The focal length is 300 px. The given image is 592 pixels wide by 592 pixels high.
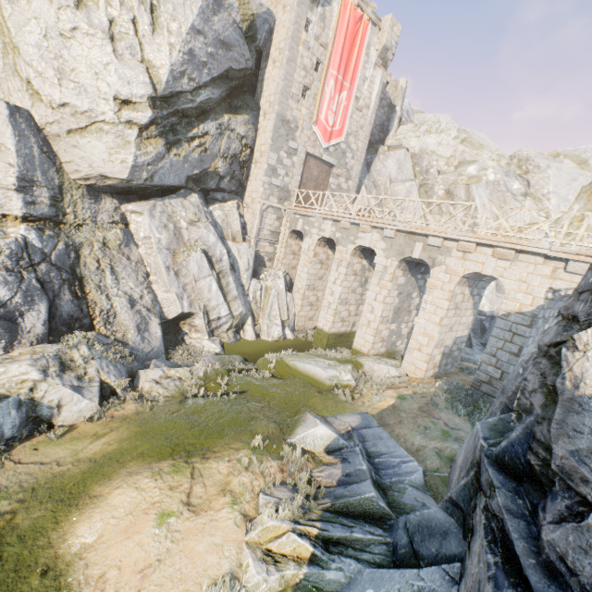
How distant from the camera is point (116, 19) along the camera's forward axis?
42.6ft

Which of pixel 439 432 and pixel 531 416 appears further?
pixel 439 432

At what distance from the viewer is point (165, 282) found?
48.2 feet

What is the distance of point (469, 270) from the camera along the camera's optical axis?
12.3 meters

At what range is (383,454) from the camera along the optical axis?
832cm

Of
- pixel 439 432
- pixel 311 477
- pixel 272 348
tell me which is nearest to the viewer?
pixel 311 477

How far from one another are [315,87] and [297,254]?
36.6ft

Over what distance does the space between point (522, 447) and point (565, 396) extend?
161 cm

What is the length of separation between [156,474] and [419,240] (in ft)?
43.6

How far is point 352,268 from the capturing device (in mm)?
17562

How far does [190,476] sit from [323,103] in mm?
22345

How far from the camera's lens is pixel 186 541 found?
223 inches

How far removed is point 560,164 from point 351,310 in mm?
26309

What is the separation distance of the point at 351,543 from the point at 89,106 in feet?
59.5

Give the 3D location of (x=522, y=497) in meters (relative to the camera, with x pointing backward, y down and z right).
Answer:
(-4.20, 2.85, 3.21)

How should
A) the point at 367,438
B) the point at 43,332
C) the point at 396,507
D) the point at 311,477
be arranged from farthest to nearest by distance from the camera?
the point at 43,332 → the point at 367,438 → the point at 311,477 → the point at 396,507

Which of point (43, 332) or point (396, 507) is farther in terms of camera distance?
point (43, 332)

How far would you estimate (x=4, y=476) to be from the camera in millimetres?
7027

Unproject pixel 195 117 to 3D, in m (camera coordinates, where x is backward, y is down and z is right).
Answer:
(-16.30, -9.80, -5.53)

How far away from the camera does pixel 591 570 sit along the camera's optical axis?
110 inches

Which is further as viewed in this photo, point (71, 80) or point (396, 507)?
point (71, 80)

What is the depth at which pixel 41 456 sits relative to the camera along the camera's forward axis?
7633mm

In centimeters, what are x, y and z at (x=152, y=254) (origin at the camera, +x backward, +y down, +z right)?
(-1477, -205, -718)
